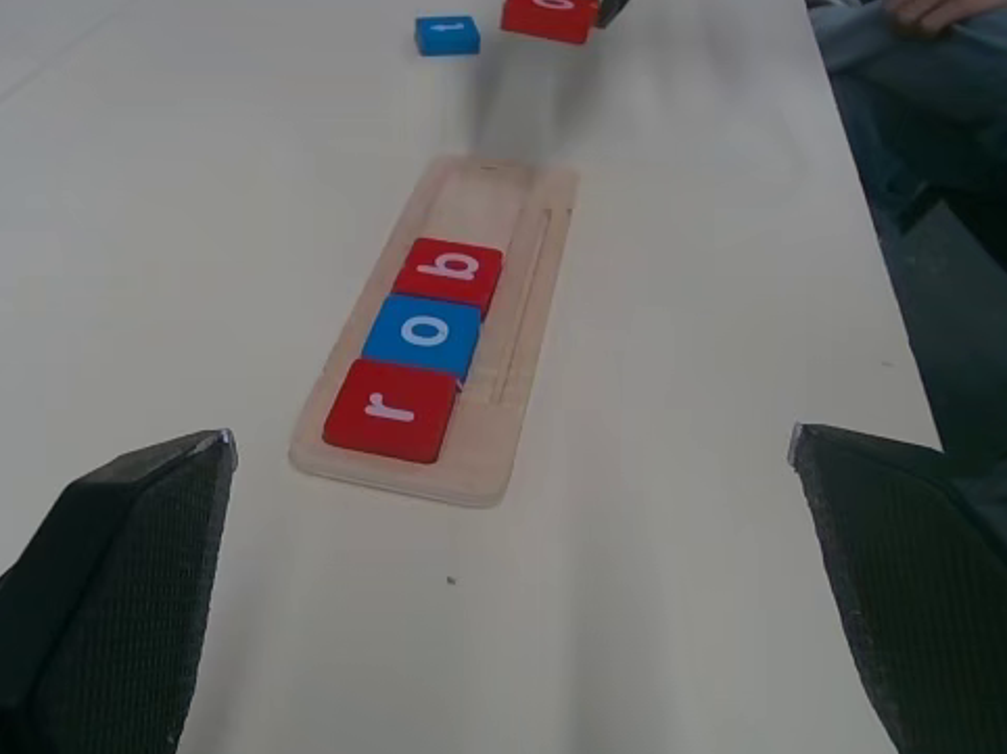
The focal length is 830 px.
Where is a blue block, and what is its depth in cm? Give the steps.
Pixel: (450, 34)
Opposite edges: (414, 35), (479, 35)
Span in pixels = 479 - 414 = 65 px
Real span ~ 3.3 cm
Distance from the camera = focal length * real span / span in pixels = 830 * 3.3 / 65 = 42.1 cm
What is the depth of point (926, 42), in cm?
90.8
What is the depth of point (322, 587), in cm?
19.9
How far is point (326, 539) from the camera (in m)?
0.208
